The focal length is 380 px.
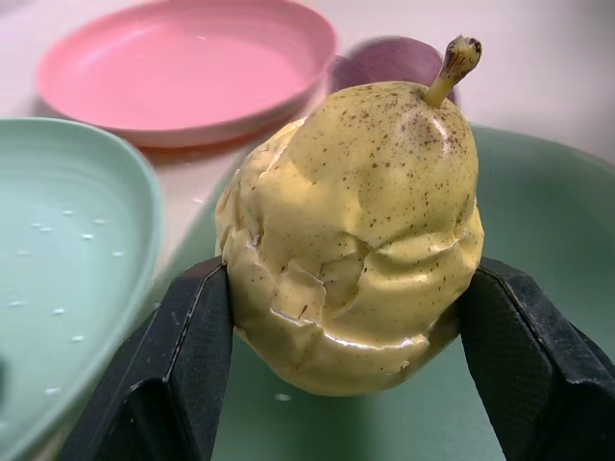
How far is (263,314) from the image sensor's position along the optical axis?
8.1cm

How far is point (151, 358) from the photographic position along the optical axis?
61 mm

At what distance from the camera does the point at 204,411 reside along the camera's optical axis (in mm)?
69

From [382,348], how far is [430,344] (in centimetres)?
1.3

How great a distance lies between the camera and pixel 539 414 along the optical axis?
63 millimetres

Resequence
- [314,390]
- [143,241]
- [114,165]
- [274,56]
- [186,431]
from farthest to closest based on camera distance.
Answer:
1. [274,56]
2. [114,165]
3. [143,241]
4. [314,390]
5. [186,431]

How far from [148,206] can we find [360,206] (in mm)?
117

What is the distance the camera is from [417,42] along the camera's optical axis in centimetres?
16.4

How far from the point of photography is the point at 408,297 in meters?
0.07

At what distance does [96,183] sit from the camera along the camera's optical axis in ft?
0.60

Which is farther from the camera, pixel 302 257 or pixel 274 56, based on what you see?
pixel 274 56

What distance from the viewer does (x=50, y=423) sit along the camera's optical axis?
105 mm

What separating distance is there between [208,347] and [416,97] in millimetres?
64

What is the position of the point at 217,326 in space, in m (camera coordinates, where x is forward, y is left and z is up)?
(0.080, 0.019, -0.020)

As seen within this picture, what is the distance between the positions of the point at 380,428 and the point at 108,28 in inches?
13.30

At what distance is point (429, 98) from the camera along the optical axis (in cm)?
7.3

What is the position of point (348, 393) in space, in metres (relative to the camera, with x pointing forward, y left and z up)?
(0.083, -0.009, -0.035)

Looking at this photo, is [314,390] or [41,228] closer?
[314,390]

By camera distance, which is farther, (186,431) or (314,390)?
(314,390)

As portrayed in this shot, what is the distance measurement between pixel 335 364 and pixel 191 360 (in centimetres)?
2.9

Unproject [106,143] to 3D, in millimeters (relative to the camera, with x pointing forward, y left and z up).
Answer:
(183, 98, 43)

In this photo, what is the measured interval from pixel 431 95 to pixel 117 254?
137 mm

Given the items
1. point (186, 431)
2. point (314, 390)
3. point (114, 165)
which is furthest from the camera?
point (114, 165)
